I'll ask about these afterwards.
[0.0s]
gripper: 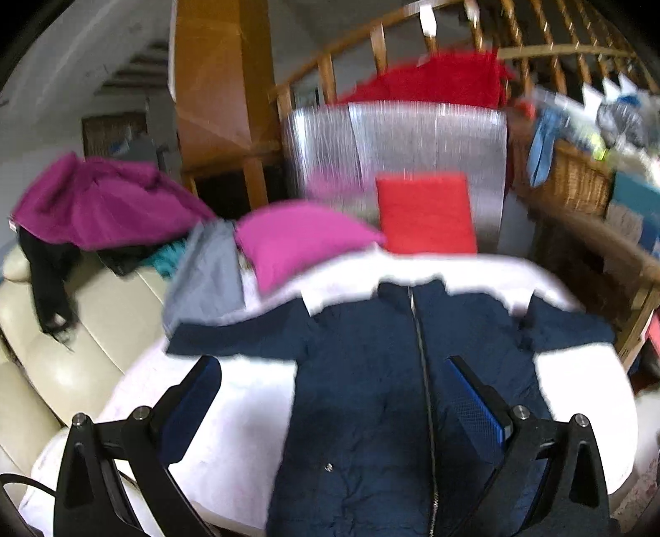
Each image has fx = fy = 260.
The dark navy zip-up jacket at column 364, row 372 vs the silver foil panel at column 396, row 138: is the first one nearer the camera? Yes.
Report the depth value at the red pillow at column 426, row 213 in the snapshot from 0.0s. 0.98m.
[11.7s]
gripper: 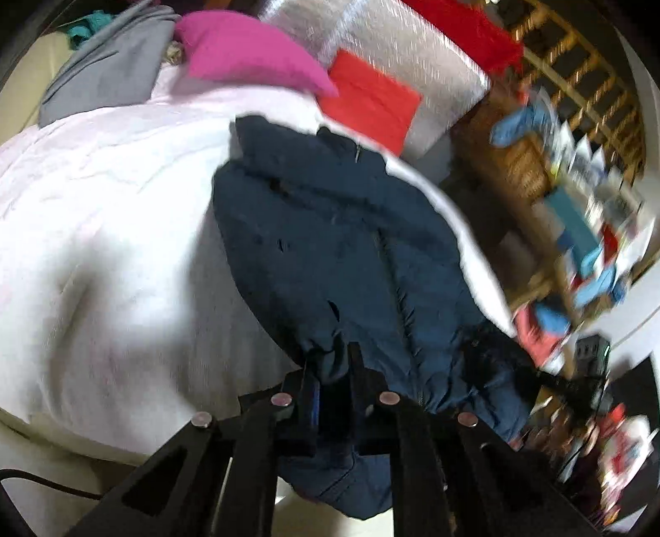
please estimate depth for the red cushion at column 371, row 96 0.82m.
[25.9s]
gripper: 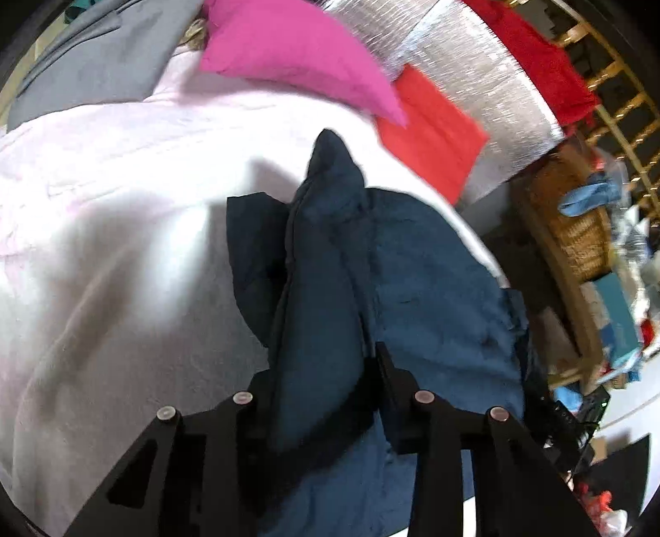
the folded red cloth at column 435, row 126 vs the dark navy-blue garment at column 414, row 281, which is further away The folded red cloth.
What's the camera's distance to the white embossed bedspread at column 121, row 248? 0.14m.
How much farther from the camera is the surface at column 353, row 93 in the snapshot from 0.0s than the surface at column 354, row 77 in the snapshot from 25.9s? 0.61m.
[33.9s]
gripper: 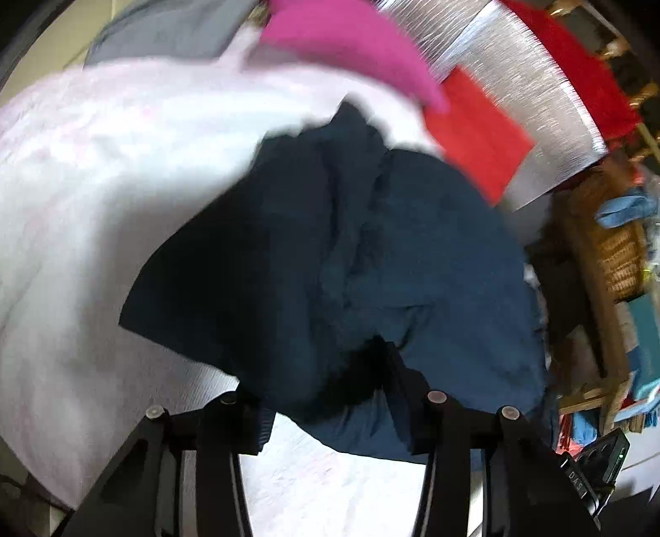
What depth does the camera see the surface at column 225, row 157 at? 0.21m.
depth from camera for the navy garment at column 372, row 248 0.17m.
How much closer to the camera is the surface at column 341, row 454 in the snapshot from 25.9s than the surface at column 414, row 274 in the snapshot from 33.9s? 0.10m.
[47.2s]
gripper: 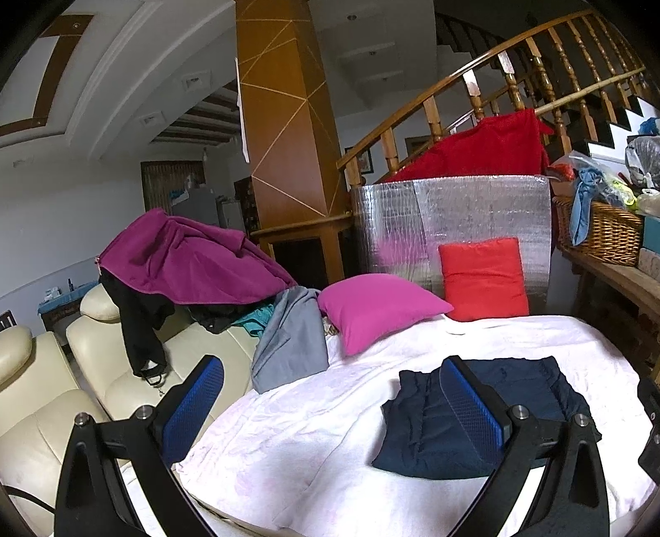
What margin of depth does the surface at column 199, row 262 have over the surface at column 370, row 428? 0.20m.
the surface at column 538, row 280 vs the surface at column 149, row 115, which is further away The surface at column 149, row 115.
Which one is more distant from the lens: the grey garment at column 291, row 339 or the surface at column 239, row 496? The grey garment at column 291, row 339.
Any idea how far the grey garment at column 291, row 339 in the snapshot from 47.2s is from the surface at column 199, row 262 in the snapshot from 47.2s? 0.41m.
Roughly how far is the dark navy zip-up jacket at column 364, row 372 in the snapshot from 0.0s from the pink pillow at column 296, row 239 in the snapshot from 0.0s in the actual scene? 0.42m.
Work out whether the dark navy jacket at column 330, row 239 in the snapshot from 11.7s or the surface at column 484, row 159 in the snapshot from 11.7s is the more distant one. The surface at column 484, row 159 in the snapshot from 11.7s.
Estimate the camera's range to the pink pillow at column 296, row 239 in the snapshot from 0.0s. 0.72m.
